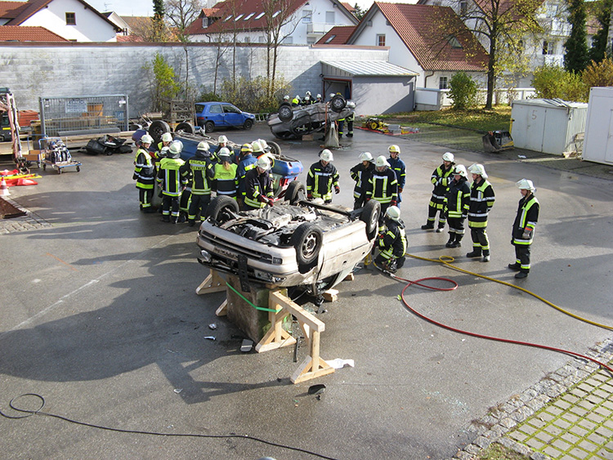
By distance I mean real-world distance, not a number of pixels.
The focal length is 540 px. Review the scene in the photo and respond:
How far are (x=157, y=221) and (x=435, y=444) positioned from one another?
823 cm

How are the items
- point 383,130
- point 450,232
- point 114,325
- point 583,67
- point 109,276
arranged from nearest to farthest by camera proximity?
1. point 114,325
2. point 109,276
3. point 450,232
4. point 383,130
5. point 583,67

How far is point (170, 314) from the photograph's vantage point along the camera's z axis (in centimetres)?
735

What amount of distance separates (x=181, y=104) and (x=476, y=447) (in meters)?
21.8

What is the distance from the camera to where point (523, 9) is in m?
27.6

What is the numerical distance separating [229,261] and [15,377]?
265 centimetres

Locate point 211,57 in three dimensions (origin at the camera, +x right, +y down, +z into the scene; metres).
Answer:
(-5.13, -9.30, 28.92)

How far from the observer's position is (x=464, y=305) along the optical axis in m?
7.95

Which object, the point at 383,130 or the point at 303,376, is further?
the point at 383,130

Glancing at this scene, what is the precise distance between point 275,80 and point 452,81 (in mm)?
9884

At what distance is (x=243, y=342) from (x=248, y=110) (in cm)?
2435

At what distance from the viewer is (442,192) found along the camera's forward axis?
1083cm

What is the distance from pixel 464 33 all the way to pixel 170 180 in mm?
24763

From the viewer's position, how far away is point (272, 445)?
4910mm

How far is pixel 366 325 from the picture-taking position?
23.8ft

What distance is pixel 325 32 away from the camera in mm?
48594

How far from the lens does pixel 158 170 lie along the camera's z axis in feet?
37.1

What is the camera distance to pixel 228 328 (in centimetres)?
707

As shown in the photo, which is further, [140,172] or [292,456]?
[140,172]

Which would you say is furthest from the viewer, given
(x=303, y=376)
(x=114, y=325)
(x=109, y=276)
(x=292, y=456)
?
(x=109, y=276)

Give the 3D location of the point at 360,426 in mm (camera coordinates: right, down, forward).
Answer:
(521, 1908, 5219)

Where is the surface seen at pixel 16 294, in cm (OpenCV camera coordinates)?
(-426, 95, 788)

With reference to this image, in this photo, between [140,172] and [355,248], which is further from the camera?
[140,172]
